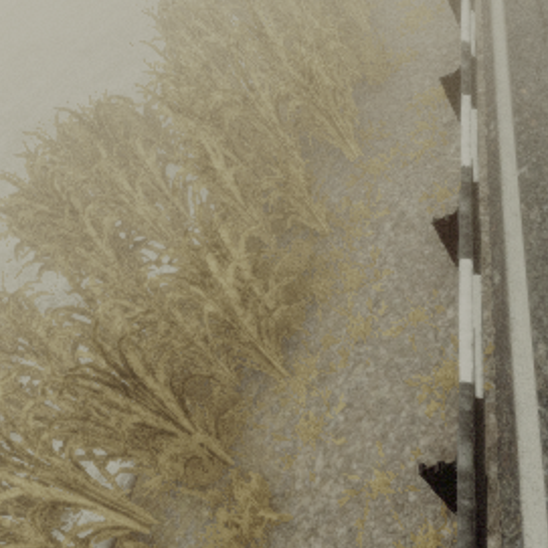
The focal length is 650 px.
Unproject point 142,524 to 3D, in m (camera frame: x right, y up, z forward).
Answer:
(-1.03, -2.02, 6.20)

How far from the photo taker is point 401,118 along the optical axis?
7941 millimetres

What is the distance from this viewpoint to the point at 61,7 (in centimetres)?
2365

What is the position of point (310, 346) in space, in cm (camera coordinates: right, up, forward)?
(39, -64, 644)

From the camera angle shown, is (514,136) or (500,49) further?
(500,49)

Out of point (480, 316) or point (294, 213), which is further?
point (294, 213)

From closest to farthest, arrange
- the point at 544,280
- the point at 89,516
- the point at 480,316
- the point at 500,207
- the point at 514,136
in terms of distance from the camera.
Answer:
the point at 480,316
the point at 544,280
the point at 500,207
the point at 514,136
the point at 89,516

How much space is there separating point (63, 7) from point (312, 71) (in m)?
19.8

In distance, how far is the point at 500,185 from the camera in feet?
20.2

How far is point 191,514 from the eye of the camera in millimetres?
6048

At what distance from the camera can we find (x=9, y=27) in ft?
84.1

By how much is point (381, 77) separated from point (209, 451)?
5.29 metres

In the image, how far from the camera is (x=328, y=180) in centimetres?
792

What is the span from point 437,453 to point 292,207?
297cm

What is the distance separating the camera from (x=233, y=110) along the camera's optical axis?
7521 millimetres

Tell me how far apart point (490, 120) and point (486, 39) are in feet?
5.76

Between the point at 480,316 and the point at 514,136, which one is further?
the point at 514,136

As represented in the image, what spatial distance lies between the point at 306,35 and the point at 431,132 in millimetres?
2125

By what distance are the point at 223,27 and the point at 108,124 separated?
2.26m

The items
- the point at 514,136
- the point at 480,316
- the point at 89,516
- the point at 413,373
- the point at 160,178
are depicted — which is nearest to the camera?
the point at 480,316

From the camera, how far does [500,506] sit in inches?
179

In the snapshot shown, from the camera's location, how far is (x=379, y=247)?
6739 mm

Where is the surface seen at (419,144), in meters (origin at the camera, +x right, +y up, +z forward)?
(1.74, 1.55, 7.39)
